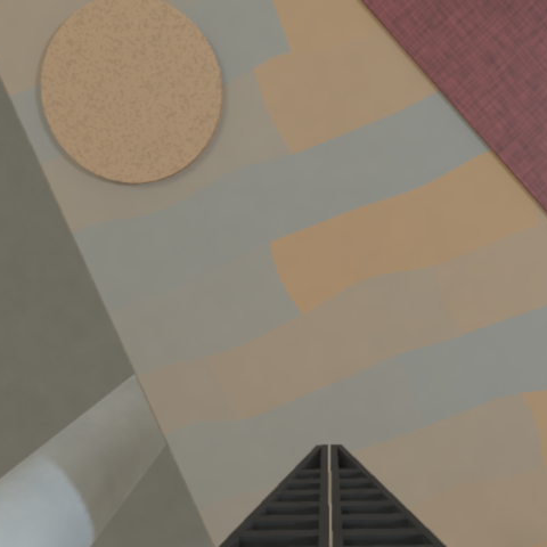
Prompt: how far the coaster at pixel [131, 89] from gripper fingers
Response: 7.8 in.

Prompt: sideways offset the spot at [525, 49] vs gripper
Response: Just about 3.7 in to the right.

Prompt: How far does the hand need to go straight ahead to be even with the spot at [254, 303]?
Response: About 4.8 in, forward only.

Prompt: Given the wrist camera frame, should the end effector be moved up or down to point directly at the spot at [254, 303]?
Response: That's a move up.

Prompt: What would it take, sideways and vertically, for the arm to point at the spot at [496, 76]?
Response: 3.1 in to the right and 5.3 in up.

